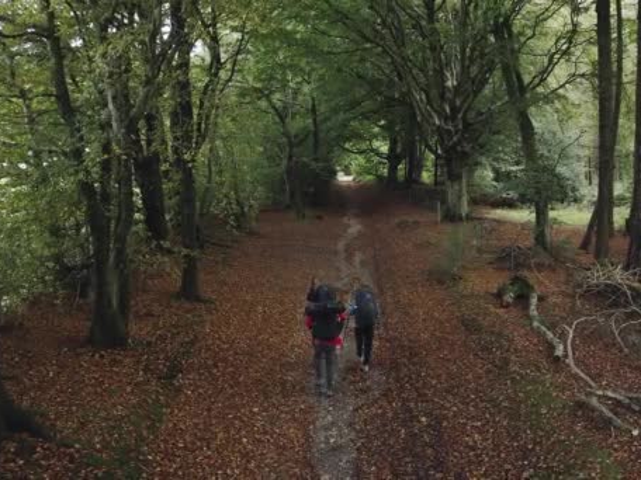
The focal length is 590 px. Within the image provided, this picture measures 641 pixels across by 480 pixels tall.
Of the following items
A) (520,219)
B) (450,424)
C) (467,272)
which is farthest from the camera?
(520,219)

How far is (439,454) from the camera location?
8184 millimetres

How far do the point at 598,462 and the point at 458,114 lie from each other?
57.3 feet

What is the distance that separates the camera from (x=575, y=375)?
31.4 ft

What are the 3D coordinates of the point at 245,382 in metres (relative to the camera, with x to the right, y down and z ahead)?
(-1.36, 2.58, 10.75)

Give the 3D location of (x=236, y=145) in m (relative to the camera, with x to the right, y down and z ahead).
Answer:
(-3.39, -3.85, 24.07)

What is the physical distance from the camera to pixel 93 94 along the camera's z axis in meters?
10.6

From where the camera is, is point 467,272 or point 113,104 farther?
point 467,272

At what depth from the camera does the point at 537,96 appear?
20.1 meters

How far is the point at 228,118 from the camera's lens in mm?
19710

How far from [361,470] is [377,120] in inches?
1107

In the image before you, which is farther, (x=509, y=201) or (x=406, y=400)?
(x=509, y=201)

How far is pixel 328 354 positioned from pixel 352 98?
22.4 m

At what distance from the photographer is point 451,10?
2215 centimetres

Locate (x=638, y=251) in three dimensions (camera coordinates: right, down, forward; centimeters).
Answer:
(743, 28, 1374)

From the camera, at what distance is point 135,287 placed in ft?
53.2

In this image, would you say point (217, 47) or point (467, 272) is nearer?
point (217, 47)

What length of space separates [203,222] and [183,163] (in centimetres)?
794

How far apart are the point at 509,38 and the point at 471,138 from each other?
4889mm

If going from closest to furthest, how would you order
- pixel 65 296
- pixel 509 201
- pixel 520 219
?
1. pixel 65 296
2. pixel 520 219
3. pixel 509 201

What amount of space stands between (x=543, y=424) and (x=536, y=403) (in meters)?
0.63

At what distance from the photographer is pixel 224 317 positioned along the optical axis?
14.7 m

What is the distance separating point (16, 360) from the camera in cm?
1002
